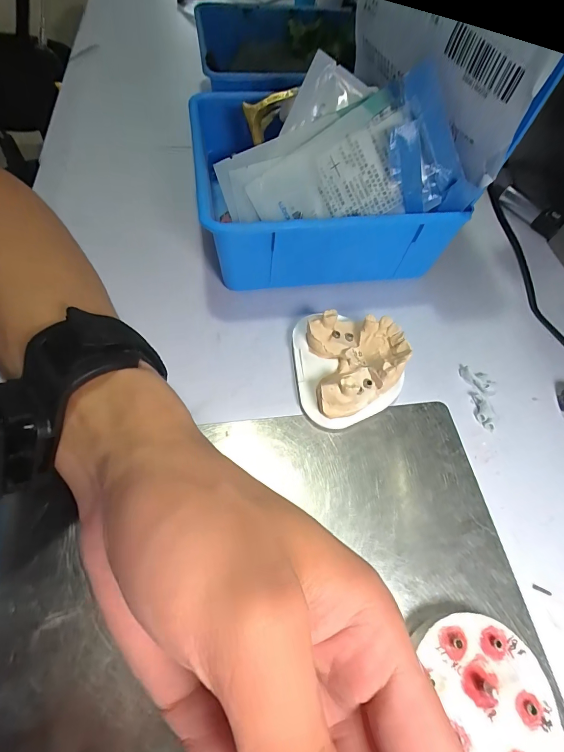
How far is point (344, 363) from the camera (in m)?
0.201
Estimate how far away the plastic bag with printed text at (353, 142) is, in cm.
22.2
